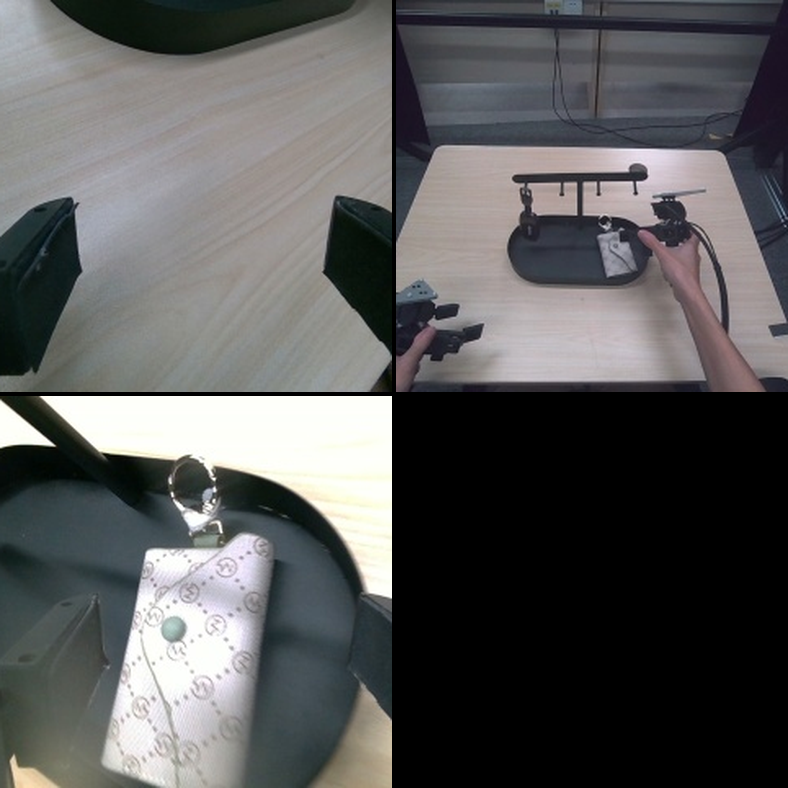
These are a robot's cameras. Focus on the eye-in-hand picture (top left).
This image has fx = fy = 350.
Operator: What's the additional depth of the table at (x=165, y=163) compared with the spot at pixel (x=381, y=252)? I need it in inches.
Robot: approximately 3.3 inches
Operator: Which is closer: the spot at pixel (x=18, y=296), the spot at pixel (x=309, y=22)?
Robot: the spot at pixel (x=18, y=296)
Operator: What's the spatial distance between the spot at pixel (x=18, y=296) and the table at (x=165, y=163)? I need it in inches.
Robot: approximately 4.4 inches
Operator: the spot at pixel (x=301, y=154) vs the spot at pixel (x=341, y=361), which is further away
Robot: the spot at pixel (x=301, y=154)
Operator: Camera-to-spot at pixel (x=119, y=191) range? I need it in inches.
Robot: approximately 6.0 inches
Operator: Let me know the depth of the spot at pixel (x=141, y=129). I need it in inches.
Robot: approximately 6.8 inches
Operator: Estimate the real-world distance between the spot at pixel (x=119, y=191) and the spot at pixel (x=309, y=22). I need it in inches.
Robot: approximately 8.4 inches
